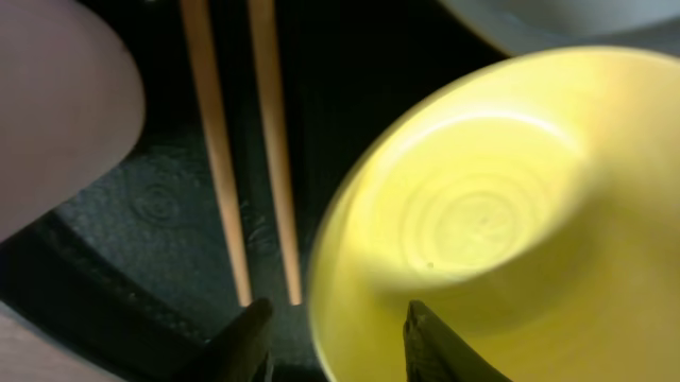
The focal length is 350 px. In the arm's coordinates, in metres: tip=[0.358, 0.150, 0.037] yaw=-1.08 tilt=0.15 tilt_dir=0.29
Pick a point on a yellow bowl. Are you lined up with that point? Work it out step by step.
Yellow bowl: at (502, 219)
Where the gripper would land: (334, 249)
Gap right in the picture ≈ 0.063 m
Gap up in the picture ≈ 0.013 m
Picture right, in the arm's axes = (cos(yaw), sin(yaw)) = (cos(-1.08), sin(-1.08)) = (0.471, -0.882)
Picture up, in the arm's axes = (-sin(yaw), cos(yaw)) = (0.882, 0.471)
Move = gap right × picture right + gap up × picture up = 0.063 × (0.471, -0.882) + 0.013 × (0.882, 0.471) = (0.041, -0.049) m
Target = tip + move = (0.358, 0.150) + (0.041, -0.049) = (0.399, 0.101) m
Length of the move = √(0.041² + (-0.049)²) = 0.064 m
Lined up (within 0.02 m)? 0.064 ≥ 0.02, so no
